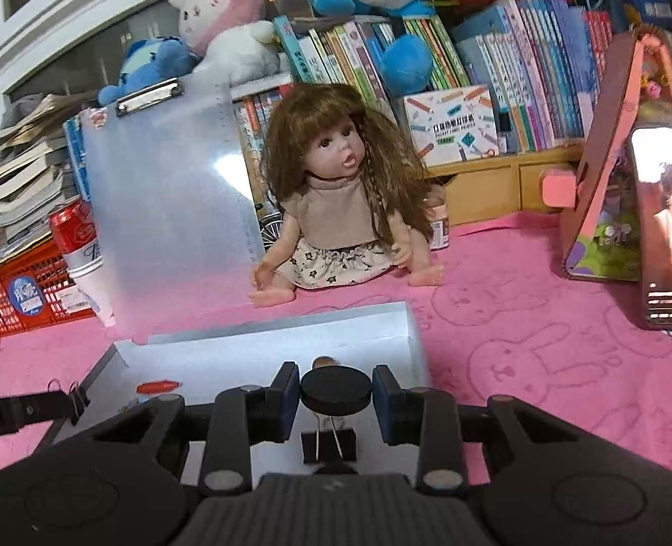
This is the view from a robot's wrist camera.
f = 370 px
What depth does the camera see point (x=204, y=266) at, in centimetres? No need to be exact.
45 centimetres
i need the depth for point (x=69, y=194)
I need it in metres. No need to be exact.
0.45 metres
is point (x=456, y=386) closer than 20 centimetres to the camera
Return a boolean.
False
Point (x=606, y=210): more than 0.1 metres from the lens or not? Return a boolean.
True
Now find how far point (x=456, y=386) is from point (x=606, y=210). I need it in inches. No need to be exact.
9 inches
